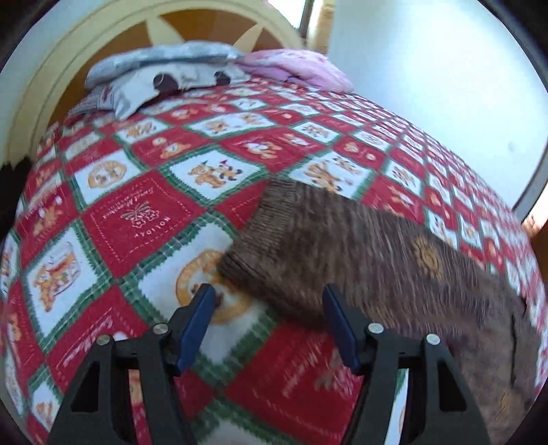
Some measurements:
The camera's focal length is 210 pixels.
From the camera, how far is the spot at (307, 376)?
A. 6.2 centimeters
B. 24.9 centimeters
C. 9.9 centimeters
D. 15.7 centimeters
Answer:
C
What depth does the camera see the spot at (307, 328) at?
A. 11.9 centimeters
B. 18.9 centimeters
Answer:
A
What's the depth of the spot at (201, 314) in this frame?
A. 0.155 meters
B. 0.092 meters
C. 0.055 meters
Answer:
B
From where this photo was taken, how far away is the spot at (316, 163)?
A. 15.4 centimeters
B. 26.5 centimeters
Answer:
B
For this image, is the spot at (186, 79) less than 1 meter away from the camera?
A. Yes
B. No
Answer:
A
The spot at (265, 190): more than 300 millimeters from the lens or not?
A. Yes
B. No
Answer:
B
